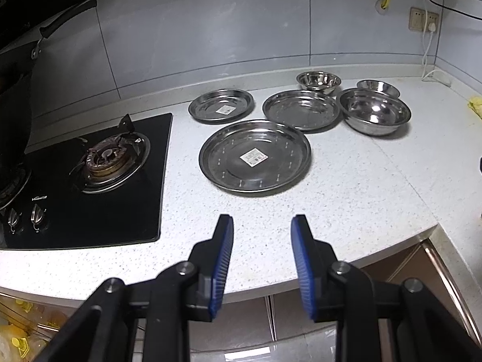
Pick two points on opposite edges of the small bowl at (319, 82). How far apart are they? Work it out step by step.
True size ≈ 13.0 cm
Opposite edges: (296, 76), (339, 86)
Size in pixels = √((339 − 296)² + (86 − 76)²) = 44 px
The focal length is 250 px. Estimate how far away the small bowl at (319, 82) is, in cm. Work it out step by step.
Distance from the camera = focal length × true size ÷ size in pixels = 250 × 13.0 ÷ 44 = 73.9 cm
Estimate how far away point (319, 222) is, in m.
0.361
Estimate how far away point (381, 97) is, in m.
0.575
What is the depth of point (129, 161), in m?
0.488
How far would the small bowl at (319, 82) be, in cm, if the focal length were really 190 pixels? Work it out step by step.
Distance from the camera = focal length × true size ÷ size in pixels = 190 × 13.0 ÷ 44 = 56.1 cm
